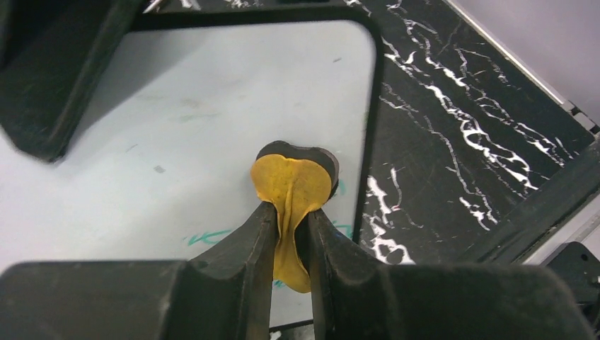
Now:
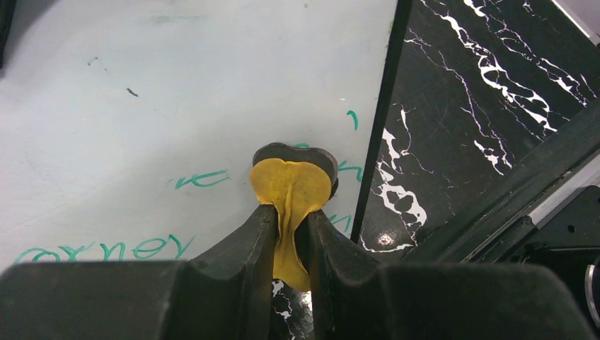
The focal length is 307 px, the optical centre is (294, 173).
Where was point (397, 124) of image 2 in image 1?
[388, 181]
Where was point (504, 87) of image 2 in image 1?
[486, 148]
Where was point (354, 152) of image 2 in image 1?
[342, 214]
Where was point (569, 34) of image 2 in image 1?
[541, 102]
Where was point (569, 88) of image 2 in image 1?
[546, 150]
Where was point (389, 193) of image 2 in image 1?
[381, 247]
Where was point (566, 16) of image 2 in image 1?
[537, 86]
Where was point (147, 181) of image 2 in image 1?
[163, 237]
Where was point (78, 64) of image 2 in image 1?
[120, 147]
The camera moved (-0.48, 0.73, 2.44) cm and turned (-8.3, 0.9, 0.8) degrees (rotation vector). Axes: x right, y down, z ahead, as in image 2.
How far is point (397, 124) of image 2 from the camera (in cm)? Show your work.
In image 1: (388, 181)
Lens distortion: small
Without the rotation = (388, 181) rotated by (8.3, -0.9, -0.8) degrees = (383, 135)
Shift in x = 383 - 397 = -14 px
Pixels from centre = 383 - 294 = 89 px
Depth = (focal length × move right - pixels from centre × move ahead) / shift = (307 × (-0.48) - 89 × 2.44) / (-14) = (-147.36 - 217.16) / (-14) = -364.52 / (-14) = 26.0 cm
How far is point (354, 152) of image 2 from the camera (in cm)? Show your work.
In image 1: (342, 214)
Lens distortion: small
Without the rotation = (342, 214) rotated by (8.3, -0.9, -0.8) degrees = (337, 169)
Shift in x = 337 - 354 = -17 px
Pixels from centre = 337 - 294 = 43 px
Depth = (focal length × move right - pixels from centre × move ahead) / shift = (307 × (-0.48) - 43 × 2.44) / (-17) = (-147.36 - 104.92) / (-17) = -252.28 / (-17) = 14.8 cm
